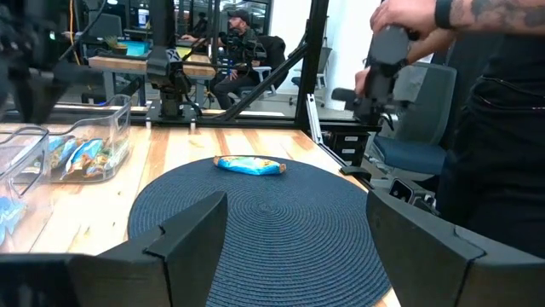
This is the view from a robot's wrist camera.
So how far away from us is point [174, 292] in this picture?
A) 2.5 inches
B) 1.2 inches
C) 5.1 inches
A)
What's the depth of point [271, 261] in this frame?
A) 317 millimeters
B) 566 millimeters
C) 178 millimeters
A)
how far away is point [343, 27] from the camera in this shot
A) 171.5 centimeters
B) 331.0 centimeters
B)
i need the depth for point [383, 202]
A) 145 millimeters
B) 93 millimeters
B)
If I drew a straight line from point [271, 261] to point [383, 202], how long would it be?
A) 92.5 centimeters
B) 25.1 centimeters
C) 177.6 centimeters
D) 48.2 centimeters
B)
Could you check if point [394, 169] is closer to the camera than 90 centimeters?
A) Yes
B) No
B)
